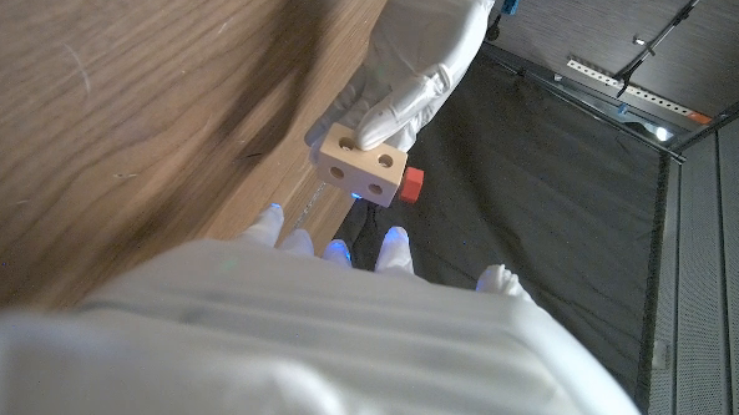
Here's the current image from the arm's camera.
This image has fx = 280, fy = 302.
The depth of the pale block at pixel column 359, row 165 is 206 mm.
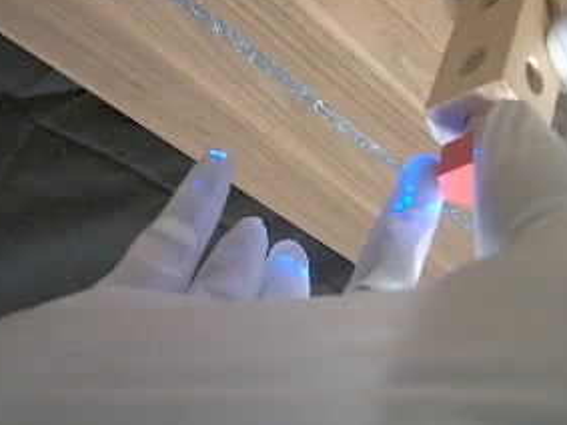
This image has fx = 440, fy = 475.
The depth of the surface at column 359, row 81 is 353 mm.
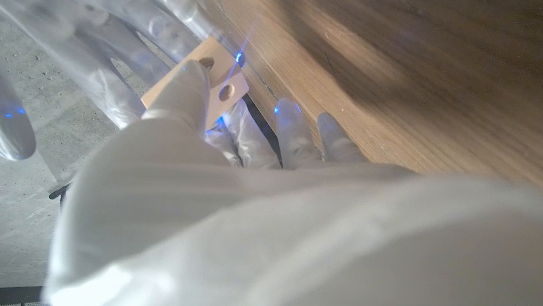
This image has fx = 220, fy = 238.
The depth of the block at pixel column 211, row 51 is 138 mm.
